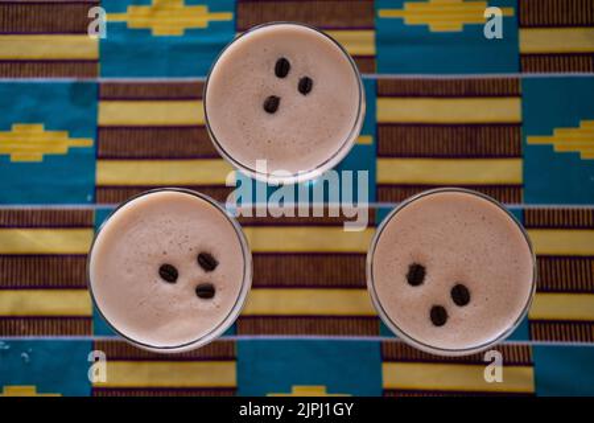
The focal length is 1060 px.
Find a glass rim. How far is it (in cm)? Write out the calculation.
Location: (425, 344)
Edge pixels: (383, 220), (507, 336)
Size in pixels = √((507 - 383)² + (336 - 220)²) = 170 px
Physical size ≈ 9.5 cm
Depth = focal length × physical size / size in pixels = 1060 × 9.5 / 170 = 59.2 cm
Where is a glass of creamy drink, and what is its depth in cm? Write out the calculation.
Location: (452, 271)
Edge pixels: (374, 238), (528, 306)
Size in pixels = √((528 - 374)² + (306 - 238)²) = 168 px
Physical size ≈ 9.5 cm
Depth = focal length × physical size / size in pixels = 1060 × 9.5 / 168 = 59.9 cm
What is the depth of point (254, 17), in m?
0.648
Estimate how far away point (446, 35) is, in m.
0.645
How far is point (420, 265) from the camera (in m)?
0.598
